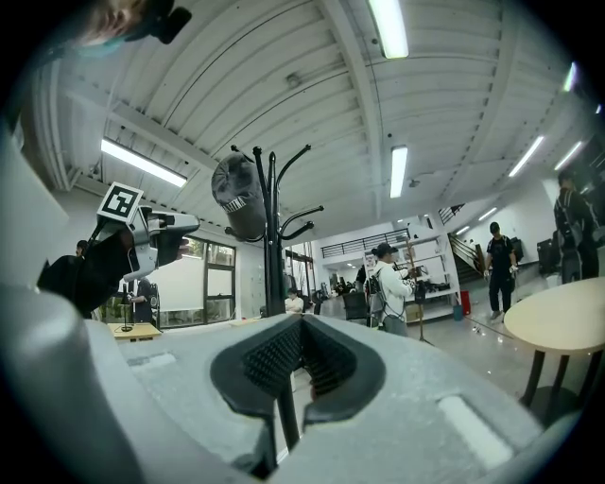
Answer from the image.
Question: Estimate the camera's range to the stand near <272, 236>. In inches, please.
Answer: approx. 15.7 in

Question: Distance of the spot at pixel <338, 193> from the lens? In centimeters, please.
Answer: approx. 260.1 cm

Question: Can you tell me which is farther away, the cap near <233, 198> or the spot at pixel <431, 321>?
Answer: the spot at pixel <431, 321>

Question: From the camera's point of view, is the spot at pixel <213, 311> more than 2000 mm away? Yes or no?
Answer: yes

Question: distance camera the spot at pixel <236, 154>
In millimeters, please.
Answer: approx. 347 mm

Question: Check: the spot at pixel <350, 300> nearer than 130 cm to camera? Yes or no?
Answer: no

